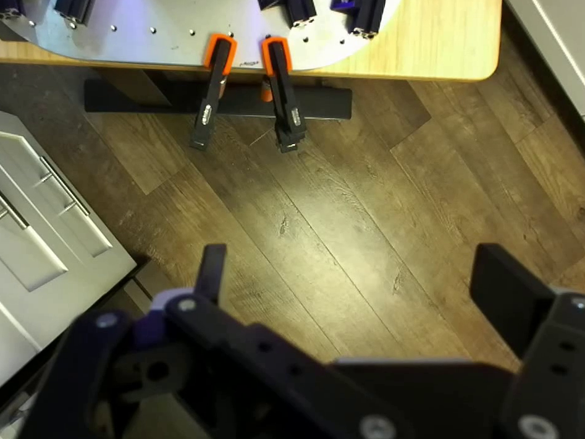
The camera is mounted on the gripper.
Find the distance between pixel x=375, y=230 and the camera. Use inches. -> 51.4 inches
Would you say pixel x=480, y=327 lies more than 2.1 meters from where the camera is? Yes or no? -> no
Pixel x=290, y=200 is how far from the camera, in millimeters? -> 1268 millimeters
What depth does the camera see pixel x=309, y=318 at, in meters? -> 1.297 meters
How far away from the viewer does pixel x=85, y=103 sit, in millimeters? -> 1155 millimeters
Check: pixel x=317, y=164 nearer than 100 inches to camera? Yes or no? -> yes
